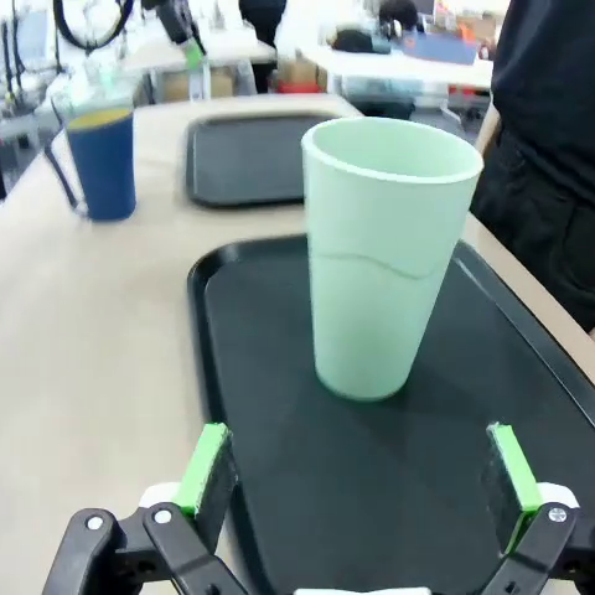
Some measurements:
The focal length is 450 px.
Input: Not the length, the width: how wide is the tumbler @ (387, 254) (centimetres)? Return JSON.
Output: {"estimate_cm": 7.7}
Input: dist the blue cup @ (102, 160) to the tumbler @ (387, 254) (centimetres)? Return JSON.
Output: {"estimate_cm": 34.4}
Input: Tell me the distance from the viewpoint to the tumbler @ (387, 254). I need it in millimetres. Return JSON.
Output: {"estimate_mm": 213}
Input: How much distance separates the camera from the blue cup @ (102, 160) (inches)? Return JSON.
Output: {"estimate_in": 15.1}
